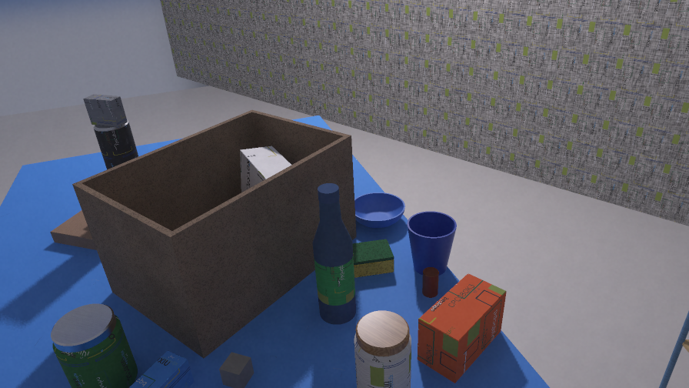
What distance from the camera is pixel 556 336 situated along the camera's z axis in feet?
6.30

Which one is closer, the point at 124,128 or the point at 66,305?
the point at 66,305

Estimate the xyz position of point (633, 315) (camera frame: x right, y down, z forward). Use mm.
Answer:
(1163, 488, 1997)

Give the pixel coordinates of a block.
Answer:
[236, 370]

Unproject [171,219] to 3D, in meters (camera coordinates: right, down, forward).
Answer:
(-0.326, 0.047, 0.931)

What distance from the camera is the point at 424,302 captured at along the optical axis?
2.692 feet

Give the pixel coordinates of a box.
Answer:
(105, 110)

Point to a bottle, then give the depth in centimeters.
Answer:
[334,260], 72.4 centimeters

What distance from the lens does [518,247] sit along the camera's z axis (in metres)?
2.43

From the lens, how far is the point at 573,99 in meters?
2.64

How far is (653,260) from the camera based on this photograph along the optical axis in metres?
2.29

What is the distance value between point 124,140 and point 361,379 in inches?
26.65

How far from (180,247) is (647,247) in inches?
94.57

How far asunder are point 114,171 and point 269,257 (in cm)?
29.3

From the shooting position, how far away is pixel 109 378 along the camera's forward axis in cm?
66.1

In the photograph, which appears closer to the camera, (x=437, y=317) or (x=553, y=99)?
(x=437, y=317)

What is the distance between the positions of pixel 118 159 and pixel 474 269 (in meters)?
1.73

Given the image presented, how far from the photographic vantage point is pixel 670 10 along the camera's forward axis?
219.7 centimetres

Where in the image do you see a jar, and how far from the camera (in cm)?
[94,349], 63.5 cm

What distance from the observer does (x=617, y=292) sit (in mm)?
2113
